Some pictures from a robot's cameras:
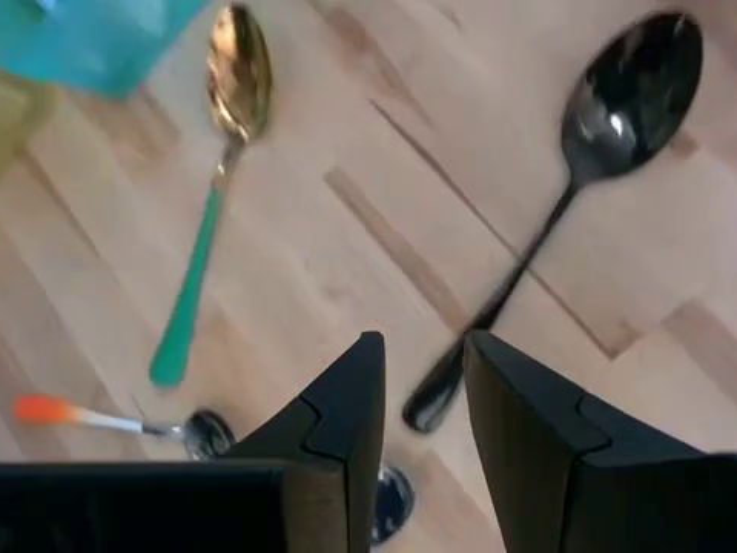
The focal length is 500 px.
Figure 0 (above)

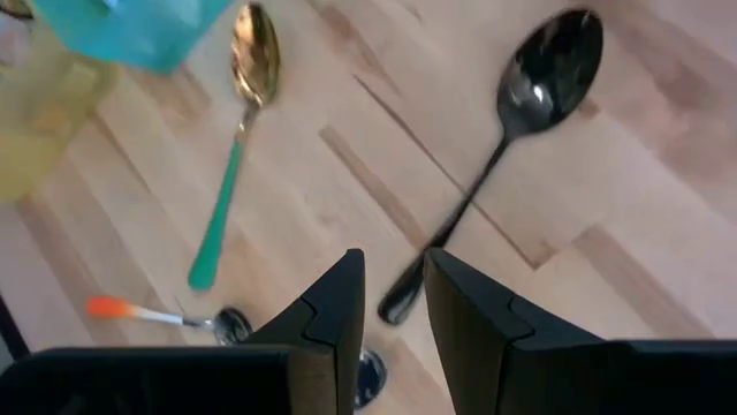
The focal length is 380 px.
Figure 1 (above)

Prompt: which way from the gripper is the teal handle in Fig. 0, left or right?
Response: left

